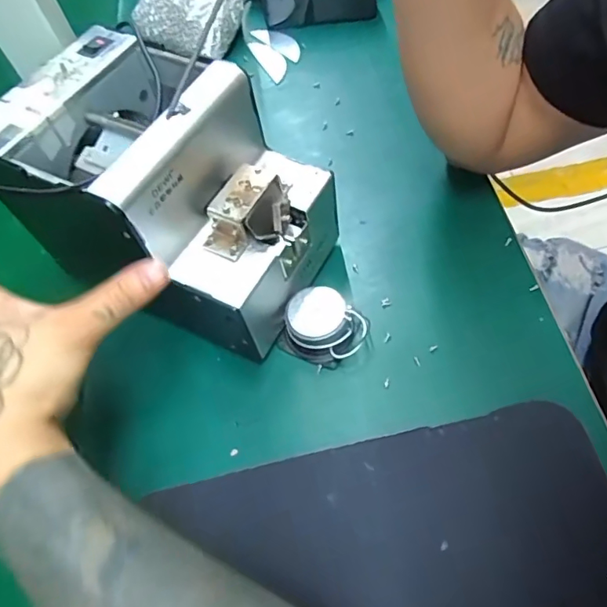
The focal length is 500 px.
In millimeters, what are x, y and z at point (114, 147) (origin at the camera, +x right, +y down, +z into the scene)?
(-116, -98, 327)

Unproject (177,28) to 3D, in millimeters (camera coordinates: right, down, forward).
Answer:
(-133, -296, 552)

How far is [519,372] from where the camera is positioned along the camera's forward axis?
0.337 meters

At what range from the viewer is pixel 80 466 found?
0.255m

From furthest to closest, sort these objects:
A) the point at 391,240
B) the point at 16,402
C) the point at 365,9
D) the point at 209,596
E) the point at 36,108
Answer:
the point at 365,9 → the point at 391,240 → the point at 36,108 → the point at 16,402 → the point at 209,596

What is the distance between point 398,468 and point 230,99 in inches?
9.99

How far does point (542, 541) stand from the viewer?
284mm

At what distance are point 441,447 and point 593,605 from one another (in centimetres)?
11.4

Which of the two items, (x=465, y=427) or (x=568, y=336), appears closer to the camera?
(x=465, y=427)

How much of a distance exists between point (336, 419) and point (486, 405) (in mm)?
102

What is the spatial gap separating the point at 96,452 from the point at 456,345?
0.256 meters

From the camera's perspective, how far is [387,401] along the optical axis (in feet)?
1.116

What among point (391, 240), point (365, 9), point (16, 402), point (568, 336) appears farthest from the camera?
point (365, 9)

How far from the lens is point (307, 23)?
58.9 cm

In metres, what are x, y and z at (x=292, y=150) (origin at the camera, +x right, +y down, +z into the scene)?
(-0.009, -0.145, 0.476)

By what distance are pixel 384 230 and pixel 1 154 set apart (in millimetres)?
267

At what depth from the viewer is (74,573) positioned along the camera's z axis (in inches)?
8.46

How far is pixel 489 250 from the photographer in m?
0.395

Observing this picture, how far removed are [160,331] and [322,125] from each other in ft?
0.840

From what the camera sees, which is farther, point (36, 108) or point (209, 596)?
point (36, 108)

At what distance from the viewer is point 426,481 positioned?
311mm

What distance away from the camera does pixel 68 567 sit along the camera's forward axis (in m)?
0.216
